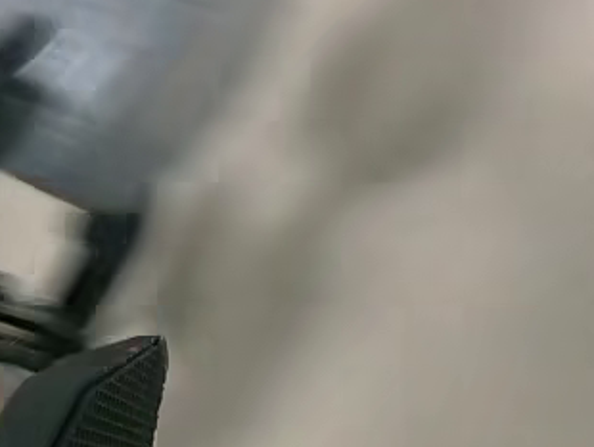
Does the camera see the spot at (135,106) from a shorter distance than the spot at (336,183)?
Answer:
Yes.
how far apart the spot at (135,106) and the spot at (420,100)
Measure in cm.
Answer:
9.3 centimetres.
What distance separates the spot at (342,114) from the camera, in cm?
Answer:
25.4 centimetres.
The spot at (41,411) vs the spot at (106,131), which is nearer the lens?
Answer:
The spot at (41,411).
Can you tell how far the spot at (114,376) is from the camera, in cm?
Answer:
8.3 centimetres.
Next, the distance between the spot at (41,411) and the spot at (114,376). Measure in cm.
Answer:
1.0 centimetres.
